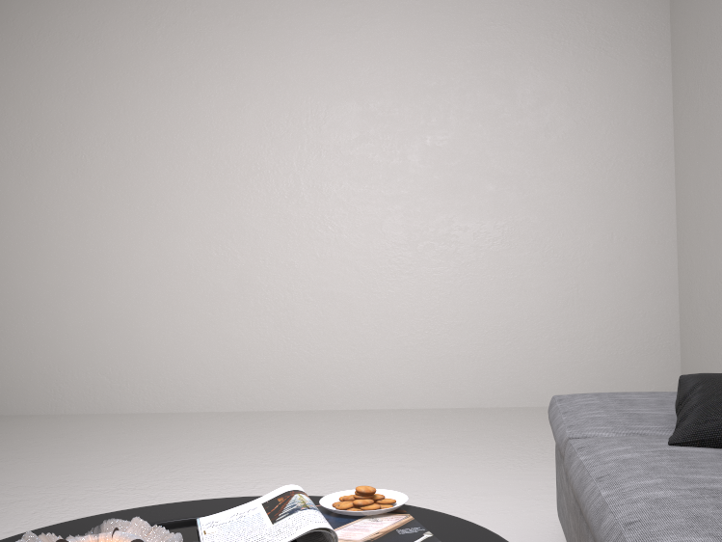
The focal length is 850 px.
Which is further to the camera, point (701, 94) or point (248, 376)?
point (248, 376)

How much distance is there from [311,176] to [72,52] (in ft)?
6.59

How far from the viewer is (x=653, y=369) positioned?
5793 mm

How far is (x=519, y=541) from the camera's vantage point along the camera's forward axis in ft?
9.32

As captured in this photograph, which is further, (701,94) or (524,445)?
(701,94)

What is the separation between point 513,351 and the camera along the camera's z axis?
592 cm

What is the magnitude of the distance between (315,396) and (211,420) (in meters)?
0.77

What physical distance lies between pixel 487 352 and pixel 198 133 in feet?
8.55

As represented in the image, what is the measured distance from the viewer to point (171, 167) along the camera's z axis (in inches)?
247

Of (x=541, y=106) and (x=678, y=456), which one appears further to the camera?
(x=541, y=106)

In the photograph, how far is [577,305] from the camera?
19.2ft

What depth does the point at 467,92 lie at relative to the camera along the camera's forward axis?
598 cm

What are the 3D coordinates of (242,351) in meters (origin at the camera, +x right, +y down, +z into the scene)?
(-0.85, 0.58, 6.17)

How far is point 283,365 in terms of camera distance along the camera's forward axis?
613 centimetres

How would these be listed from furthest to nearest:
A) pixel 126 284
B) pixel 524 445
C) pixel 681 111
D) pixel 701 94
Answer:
pixel 126 284, pixel 681 111, pixel 701 94, pixel 524 445

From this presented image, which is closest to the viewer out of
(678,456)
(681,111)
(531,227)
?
(678,456)

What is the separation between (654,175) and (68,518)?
431cm

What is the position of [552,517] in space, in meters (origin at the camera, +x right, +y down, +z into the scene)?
(0.71, 0.91, 3.12)

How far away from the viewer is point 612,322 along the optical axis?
5831mm

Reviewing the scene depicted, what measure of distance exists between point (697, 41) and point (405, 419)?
2.96 metres

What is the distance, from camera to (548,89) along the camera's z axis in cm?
591

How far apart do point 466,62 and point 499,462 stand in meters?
3.04

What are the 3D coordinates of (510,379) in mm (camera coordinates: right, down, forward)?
(1044, 757, 5920)
